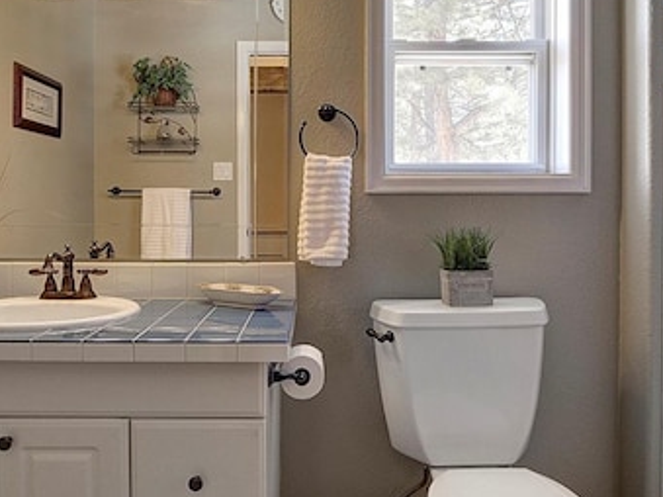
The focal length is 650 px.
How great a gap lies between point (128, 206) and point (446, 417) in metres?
1.11

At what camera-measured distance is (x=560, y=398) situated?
2.04m

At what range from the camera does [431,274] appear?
6.54 ft

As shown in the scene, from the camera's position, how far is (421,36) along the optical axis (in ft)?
6.88

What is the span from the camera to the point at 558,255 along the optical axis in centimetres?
201

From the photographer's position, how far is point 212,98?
1.95 m

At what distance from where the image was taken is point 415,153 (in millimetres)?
2104

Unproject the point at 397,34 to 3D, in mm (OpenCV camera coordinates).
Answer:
(213, -695, 2091)

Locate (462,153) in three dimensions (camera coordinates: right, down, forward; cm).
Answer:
(42, -31, 211)

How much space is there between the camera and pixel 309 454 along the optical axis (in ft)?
6.63

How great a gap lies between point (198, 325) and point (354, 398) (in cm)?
68

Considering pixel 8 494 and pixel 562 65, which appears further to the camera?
pixel 562 65

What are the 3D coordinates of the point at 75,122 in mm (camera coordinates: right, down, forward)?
(-782, -385, 1943)

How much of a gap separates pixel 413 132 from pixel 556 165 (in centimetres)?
46

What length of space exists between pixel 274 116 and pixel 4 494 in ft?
3.96

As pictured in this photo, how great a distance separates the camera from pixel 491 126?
2115 millimetres

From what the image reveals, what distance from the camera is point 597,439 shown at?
2055 millimetres

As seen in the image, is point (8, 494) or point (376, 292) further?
point (376, 292)

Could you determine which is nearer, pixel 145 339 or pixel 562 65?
pixel 145 339

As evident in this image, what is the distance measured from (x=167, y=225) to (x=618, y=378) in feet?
4.81

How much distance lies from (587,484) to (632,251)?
0.74m
